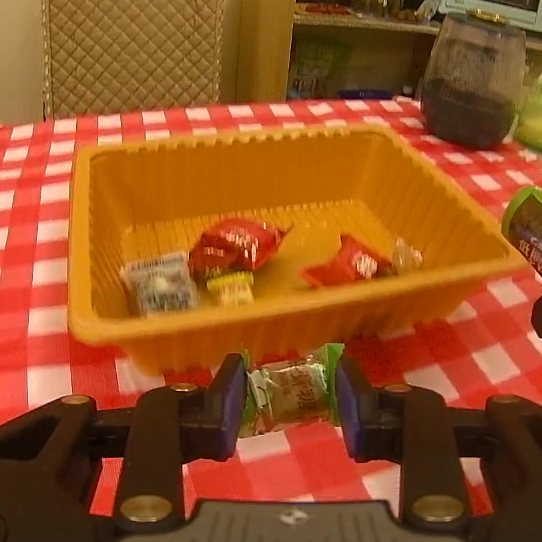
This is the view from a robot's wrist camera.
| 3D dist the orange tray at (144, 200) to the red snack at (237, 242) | 10.1 centimetres |
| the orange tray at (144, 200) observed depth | 39.4 centimetres |
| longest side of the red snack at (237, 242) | 6.6 centimetres |
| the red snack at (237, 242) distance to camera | 34.6 centimetres |
